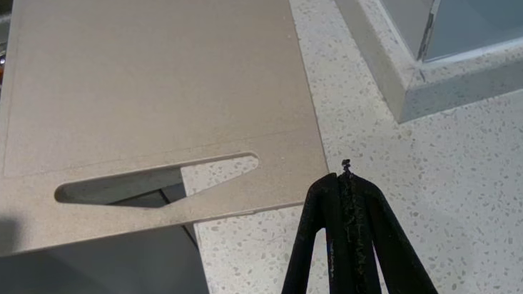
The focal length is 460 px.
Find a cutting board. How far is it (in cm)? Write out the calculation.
Location: (156, 81)
Opposite edges: (1, 103), (299, 52)
Apparent size = √((299 - 1)² + (103 - 52)²) = 302 px
True size ≈ 24.6 cm
Distance = focal length × true size / apparent size = 460 × 24.6 / 302 = 37.5 cm
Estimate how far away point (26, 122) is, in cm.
36.1
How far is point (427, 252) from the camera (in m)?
0.30
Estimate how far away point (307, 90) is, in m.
0.36
